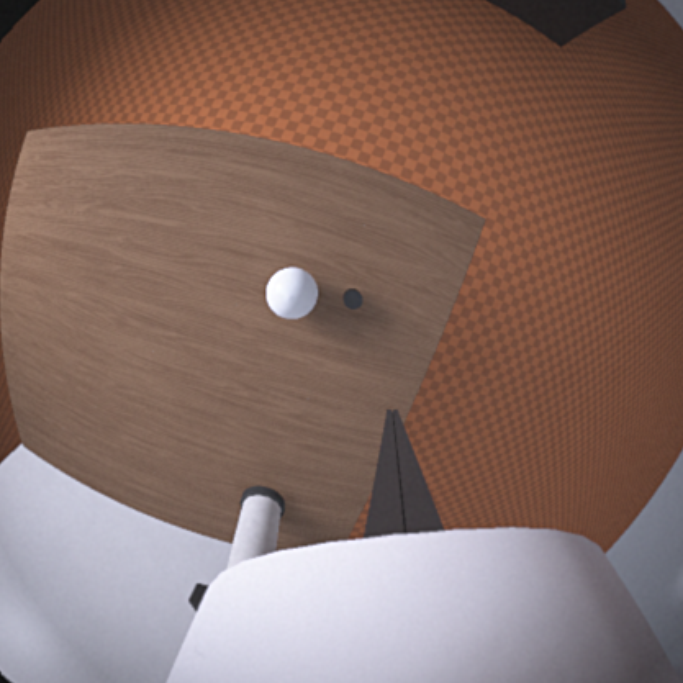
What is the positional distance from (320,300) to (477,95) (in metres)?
1.325

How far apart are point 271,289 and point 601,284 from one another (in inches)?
68.97

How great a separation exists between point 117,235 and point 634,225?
7.468ft

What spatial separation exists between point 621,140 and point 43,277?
2517 millimetres

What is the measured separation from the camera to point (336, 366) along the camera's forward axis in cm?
45.8

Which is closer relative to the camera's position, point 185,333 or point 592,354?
point 185,333

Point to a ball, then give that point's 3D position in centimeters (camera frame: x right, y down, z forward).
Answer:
(292, 294), at (-5.9, -5.7, 35.9)

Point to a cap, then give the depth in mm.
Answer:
(352, 298), 401 mm

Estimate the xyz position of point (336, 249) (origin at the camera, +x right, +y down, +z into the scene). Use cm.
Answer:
(-0.8, -12.7, 40.9)

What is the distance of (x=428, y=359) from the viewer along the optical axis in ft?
1.511

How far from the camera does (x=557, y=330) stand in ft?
4.222

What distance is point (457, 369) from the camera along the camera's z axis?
4.353 ft

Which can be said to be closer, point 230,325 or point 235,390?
point 230,325

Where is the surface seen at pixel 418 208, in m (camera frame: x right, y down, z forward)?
(0.105, -0.190, 0.394)

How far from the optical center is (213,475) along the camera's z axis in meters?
0.515

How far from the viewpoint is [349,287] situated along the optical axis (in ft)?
1.393

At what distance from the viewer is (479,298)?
123.3 centimetres

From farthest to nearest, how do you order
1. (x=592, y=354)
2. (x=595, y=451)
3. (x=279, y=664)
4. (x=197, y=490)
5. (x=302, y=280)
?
1. (x=595, y=451)
2. (x=592, y=354)
3. (x=197, y=490)
4. (x=302, y=280)
5. (x=279, y=664)

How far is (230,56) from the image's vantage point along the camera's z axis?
870mm
